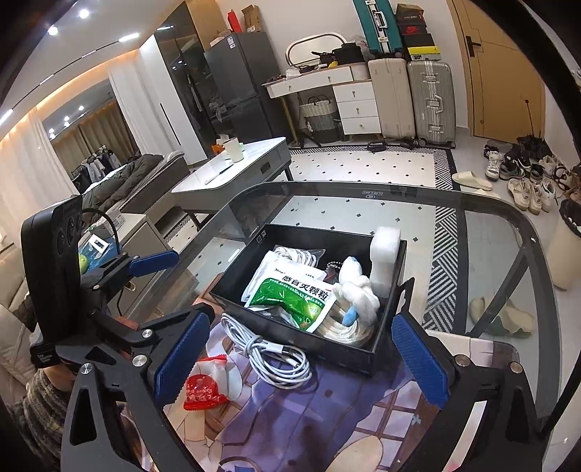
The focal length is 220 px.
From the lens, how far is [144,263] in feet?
0.610

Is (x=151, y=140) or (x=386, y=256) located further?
(x=151, y=140)

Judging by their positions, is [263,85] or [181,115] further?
[181,115]

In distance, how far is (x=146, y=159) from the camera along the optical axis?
1428 mm

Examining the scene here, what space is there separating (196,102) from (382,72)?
2.173 meters

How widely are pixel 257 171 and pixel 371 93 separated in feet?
3.890

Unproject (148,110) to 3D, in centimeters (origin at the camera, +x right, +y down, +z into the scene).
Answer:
(-234.8, -217.1, 228.9)

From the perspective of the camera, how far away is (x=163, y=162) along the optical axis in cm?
152.9

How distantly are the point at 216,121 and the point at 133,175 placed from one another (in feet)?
4.531

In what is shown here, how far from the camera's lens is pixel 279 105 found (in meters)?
1.912

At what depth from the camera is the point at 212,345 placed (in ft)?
0.829

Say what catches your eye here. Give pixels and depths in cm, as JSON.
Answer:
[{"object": "printed mat", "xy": [326, 410], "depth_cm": 16.9}]

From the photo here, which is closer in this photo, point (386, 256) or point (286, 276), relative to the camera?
point (386, 256)

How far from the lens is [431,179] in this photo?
43.74 inches

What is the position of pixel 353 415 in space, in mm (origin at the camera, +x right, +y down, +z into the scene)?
(48, 149, 159)

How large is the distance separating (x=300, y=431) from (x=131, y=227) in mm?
751

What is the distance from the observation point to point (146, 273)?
18.9 cm

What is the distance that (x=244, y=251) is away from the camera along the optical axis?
256 mm
